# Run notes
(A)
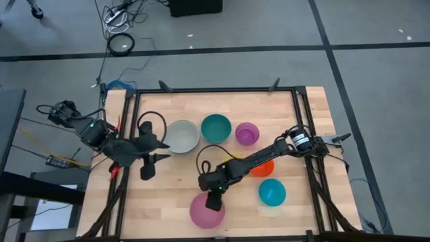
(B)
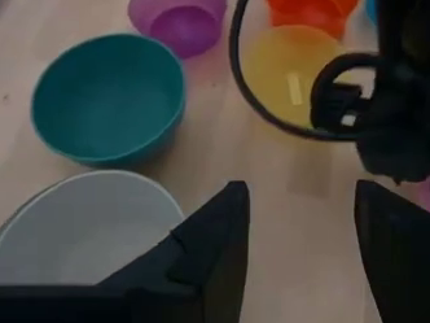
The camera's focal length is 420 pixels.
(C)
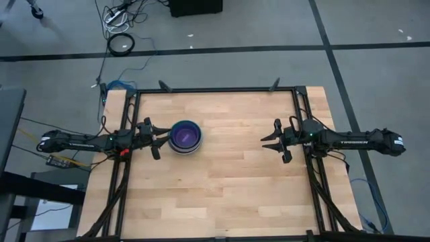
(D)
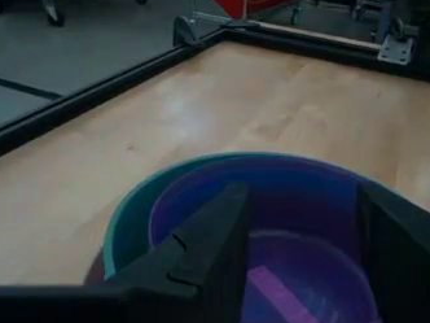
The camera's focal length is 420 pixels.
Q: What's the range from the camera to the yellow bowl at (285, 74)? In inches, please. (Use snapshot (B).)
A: That's 19.5 inches.
